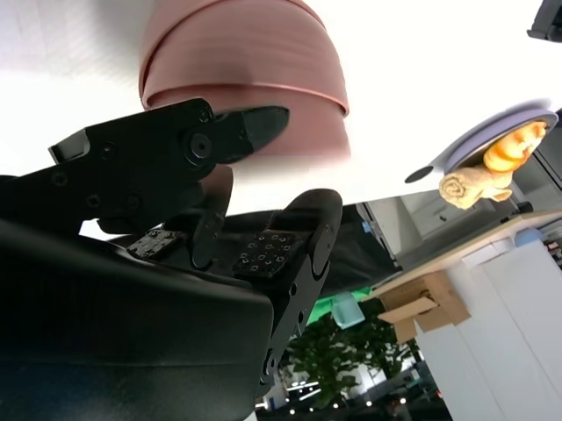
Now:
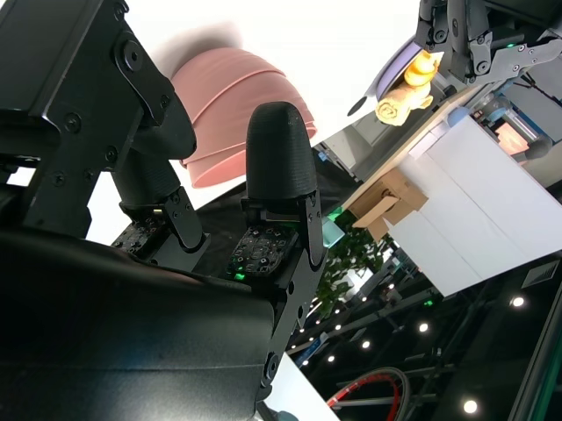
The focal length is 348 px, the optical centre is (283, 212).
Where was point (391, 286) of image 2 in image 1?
[402, 400]
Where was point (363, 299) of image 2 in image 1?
[368, 403]
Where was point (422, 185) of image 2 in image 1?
[468, 300]
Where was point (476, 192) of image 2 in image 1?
[529, 328]
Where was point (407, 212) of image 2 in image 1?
[443, 323]
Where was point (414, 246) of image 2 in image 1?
[440, 364]
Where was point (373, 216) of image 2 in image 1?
[404, 314]
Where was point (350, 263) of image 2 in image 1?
[365, 358]
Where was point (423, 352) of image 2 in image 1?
out of view
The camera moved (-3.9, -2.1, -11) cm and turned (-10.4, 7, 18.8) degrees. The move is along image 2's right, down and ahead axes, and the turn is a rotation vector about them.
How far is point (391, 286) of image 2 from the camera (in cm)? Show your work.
Match in image 1: (402, 400)
Lens distortion: small
Without the rotation = (402, 400) rotated by (10.4, -7, -18.8) degrees = (389, 285)
Parallax in x = 389 − 391 = -2 px, too small to triangulate
Estimated depth ≈ 460.2 cm
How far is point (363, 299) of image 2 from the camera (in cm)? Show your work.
Match in image 1: (368, 403)
Lens distortion: small
Without the rotation = (368, 403) rotated by (10.4, -7, -18.8) degrees = (362, 298)
Parallax in x = 362 − 363 = -1 px, too small to triangulate
Estimated depth ≈ 482.5 cm
